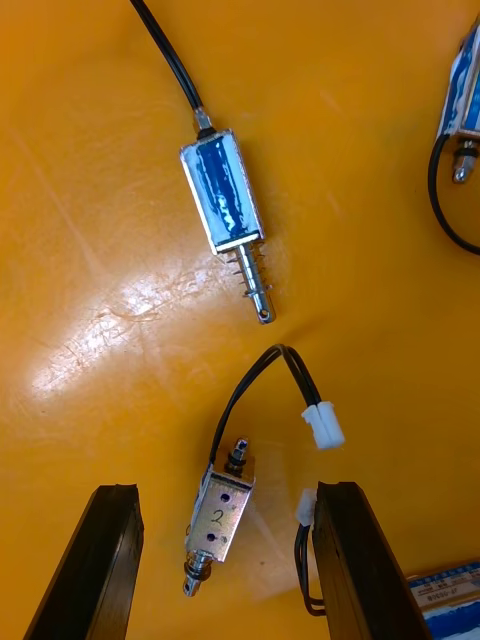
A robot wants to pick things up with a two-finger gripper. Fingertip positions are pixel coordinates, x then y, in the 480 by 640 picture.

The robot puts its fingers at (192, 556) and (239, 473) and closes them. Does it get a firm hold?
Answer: No

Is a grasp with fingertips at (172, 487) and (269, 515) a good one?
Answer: Yes

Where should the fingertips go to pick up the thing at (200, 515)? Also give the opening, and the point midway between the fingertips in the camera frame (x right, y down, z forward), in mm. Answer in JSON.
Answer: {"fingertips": [[163, 499], [267, 532]], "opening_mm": 37, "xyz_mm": [-5, 70, 133]}

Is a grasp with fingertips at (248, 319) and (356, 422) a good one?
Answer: Yes

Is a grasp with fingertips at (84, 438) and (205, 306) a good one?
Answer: No

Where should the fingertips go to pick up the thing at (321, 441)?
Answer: [[262, 405], [342, 332]]

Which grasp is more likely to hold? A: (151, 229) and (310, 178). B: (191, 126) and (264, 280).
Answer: A

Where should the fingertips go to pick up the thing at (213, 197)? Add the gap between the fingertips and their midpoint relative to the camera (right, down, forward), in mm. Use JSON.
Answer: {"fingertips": [[174, 241], [296, 197]], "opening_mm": 38, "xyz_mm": [1, -27, 117]}

